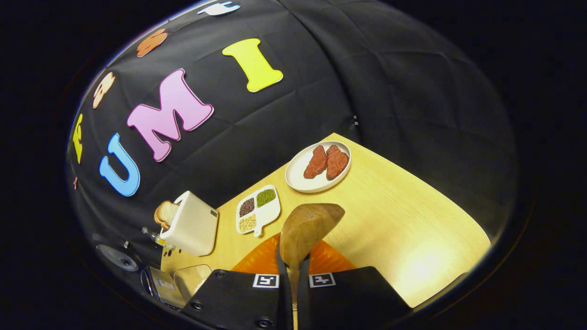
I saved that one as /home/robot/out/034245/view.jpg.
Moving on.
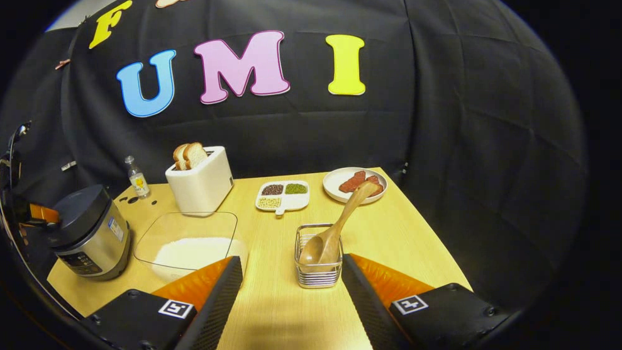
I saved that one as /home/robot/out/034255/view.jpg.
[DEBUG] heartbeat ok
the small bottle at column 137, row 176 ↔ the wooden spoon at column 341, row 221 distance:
72.5 centimetres
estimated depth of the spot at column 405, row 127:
88.5 centimetres
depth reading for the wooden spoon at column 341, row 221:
33.4 centimetres
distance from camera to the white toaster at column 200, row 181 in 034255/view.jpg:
47.0 centimetres
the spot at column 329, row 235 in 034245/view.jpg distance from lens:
26.1 centimetres
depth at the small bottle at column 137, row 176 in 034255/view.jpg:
54.2 centimetres
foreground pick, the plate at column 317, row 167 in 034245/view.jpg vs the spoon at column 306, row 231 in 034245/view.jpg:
the spoon
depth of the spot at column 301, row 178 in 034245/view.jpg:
43.9 centimetres
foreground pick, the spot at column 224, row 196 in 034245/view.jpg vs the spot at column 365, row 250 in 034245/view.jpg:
the spot at column 365, row 250 in 034245/view.jpg
